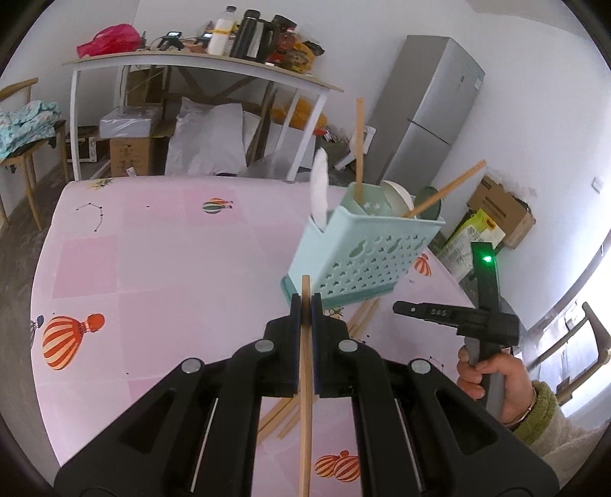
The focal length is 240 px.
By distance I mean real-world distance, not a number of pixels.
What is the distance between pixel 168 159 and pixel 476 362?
55.19 inches

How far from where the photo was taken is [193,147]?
3.723ft

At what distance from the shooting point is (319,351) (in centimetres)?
7.9

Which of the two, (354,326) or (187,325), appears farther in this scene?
(354,326)

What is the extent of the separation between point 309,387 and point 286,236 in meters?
0.272

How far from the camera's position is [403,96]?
1608mm

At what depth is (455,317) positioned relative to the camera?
0.196 meters

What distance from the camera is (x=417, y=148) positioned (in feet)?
5.651

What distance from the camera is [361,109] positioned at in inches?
7.20

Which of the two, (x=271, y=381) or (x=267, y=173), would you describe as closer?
(x=271, y=381)

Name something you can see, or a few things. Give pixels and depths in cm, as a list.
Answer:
- caddy (367, 256): 23.8 cm
- white spoon (320, 191): 19.0 cm
- pink table (153, 275): 22.4 cm
- cluttered shelf (199, 63): 57.2 cm
- grey fridge (428, 111): 149.1 cm

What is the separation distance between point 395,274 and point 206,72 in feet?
6.140

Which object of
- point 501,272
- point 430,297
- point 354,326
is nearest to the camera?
point 354,326

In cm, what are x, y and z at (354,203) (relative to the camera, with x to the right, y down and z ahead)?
(5.3, -4.5, 25.7)

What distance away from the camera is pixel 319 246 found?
0.219m

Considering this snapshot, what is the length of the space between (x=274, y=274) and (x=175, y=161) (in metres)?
1.145

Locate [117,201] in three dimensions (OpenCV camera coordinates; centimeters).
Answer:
(-29.8, -6.5, 27.5)

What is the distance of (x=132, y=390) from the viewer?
129 millimetres
